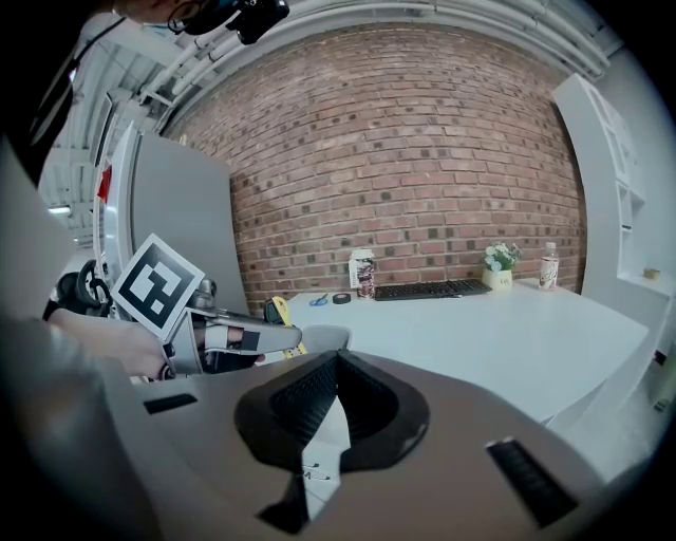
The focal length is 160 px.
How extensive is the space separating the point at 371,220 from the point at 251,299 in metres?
0.789

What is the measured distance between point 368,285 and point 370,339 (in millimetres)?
246

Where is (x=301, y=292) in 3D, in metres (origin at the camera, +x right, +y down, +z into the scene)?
(-0.185, 0.102, 0.789)

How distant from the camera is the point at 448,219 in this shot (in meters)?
0.571

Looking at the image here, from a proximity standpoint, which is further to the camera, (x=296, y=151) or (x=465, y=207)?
(x=296, y=151)

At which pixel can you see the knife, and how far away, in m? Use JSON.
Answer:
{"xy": [279, 313], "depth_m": 0.184}

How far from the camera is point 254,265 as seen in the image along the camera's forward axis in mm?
823

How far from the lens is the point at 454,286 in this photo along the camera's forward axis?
522 mm

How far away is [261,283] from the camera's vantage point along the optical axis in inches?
32.89

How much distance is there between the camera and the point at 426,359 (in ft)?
0.849

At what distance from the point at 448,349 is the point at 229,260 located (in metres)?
0.905

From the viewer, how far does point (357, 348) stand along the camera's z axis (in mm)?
334

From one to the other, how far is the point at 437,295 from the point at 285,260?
2.227ft

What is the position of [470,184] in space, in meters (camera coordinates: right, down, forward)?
(0.559, -0.371, 0.513)

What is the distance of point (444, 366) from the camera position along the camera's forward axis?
0.760 feet

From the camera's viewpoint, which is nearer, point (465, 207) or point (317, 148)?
point (465, 207)

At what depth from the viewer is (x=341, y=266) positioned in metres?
0.716

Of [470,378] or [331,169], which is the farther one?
[331,169]
